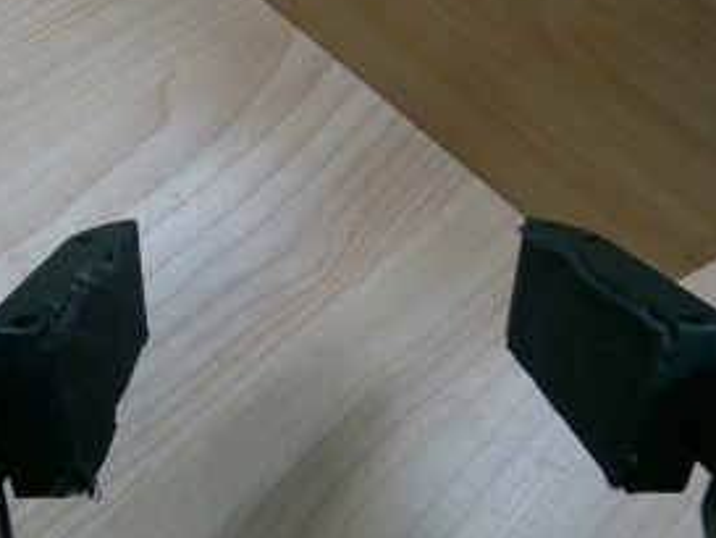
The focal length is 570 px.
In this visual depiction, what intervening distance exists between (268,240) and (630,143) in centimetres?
8.7

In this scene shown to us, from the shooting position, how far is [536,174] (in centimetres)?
15.4

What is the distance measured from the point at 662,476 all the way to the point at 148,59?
0.17 m

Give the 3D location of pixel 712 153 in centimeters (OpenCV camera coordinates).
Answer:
(6.8, -2.2, 11.9)

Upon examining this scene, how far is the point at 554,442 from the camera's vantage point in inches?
5.64

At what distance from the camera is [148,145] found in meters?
0.16

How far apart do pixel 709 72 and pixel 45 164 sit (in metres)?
0.15

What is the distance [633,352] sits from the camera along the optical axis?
67 millimetres

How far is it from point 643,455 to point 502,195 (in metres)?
0.11

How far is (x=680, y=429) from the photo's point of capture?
0.07 m

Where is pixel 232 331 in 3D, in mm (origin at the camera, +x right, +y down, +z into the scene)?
(-32, 16, 140)

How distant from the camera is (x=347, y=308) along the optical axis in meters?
0.15

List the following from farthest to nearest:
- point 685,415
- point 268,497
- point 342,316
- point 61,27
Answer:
point 61,27 → point 342,316 → point 268,497 → point 685,415

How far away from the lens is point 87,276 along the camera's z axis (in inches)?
3.22

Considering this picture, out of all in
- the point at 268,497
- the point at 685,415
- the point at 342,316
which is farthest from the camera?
the point at 342,316

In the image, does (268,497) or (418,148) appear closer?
(268,497)

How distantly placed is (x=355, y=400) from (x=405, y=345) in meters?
0.02

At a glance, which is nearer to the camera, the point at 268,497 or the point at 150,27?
the point at 268,497

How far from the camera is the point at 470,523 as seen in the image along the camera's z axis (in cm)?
13.2

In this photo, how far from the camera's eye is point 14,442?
0.07m

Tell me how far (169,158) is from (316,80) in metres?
0.05

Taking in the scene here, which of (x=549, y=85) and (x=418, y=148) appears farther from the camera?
(x=418, y=148)

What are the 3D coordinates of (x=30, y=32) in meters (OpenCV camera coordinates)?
(-0.101, -0.073, 0.165)
